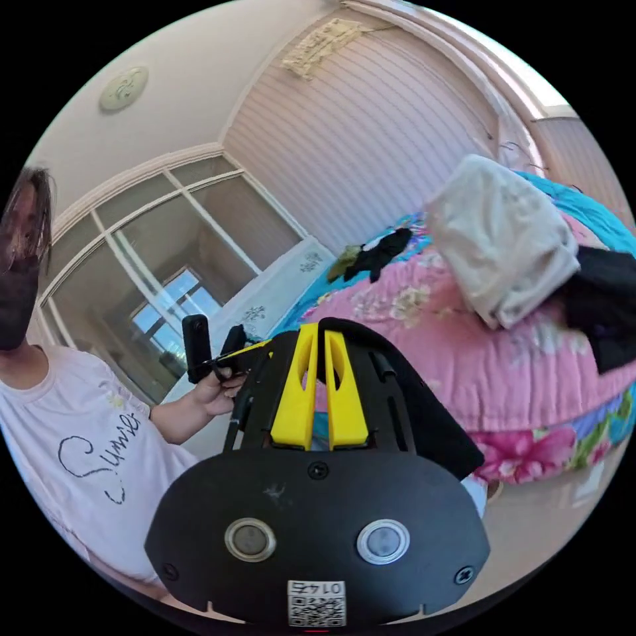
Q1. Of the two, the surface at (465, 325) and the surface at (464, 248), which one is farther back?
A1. The farther one is the surface at (465, 325).

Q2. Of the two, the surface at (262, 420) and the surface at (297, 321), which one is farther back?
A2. The farther one is the surface at (297, 321).

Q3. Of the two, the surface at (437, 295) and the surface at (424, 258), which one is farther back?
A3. The farther one is the surface at (424, 258).

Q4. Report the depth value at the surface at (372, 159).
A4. 126.2 cm from the camera.

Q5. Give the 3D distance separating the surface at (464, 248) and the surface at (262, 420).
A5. Roughly 52.1 cm.

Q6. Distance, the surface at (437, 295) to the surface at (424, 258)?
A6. I get 35.9 cm.

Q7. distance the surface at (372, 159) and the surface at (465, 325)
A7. Just about 171.1 cm.

